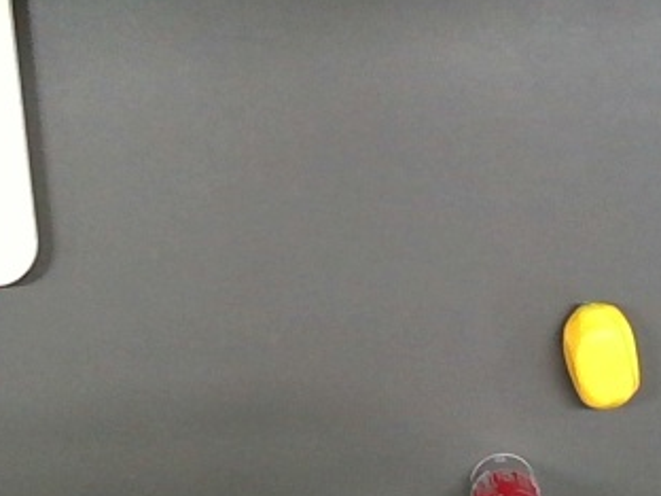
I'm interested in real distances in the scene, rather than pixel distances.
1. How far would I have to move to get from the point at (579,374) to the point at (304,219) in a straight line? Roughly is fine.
24 centimeters
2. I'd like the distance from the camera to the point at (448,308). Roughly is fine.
63 centimeters
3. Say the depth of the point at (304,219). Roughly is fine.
63 centimeters
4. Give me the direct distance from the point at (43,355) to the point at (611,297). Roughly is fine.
45 centimeters
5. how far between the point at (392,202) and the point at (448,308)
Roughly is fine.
9 centimeters
